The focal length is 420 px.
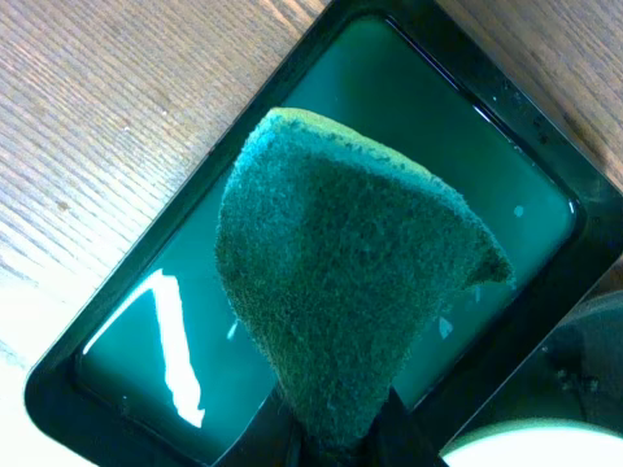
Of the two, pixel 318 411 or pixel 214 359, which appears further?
pixel 214 359

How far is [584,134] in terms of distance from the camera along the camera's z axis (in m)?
0.238

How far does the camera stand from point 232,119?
22.7 centimetres

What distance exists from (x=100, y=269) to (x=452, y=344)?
0.684 ft

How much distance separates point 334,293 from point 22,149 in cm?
23.0

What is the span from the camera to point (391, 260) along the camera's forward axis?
0.063 meters

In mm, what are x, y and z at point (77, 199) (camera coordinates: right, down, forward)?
(-125, -18, 231)

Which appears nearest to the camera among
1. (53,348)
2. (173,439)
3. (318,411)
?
(318,411)

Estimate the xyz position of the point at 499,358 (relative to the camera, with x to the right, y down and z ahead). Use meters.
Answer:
(0.108, 0.072, 0.236)

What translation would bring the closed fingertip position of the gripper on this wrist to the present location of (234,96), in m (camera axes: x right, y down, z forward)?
(-0.044, -0.107, 0.130)

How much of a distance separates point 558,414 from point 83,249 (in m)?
0.309

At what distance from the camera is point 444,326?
0.251 metres

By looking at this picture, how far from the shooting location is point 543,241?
0.799 ft

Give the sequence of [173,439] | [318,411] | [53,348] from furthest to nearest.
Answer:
[173,439] > [53,348] > [318,411]

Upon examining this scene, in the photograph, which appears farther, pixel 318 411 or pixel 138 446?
pixel 138 446

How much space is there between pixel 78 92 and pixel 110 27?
37 mm

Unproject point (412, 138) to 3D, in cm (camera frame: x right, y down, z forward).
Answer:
(5.6, -5.3, 23.1)

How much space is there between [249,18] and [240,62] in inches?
0.89

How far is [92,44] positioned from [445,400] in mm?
275

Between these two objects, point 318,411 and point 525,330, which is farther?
point 525,330

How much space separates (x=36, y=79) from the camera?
220mm

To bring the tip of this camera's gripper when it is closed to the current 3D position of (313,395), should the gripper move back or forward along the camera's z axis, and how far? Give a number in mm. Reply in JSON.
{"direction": "back", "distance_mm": 32}

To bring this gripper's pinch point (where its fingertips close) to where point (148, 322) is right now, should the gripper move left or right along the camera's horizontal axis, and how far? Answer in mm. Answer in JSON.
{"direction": "left", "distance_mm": 96}

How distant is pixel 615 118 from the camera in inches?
9.34

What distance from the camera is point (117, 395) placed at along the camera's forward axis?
249mm

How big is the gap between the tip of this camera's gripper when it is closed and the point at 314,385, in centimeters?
3.4

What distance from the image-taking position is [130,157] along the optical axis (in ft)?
0.749
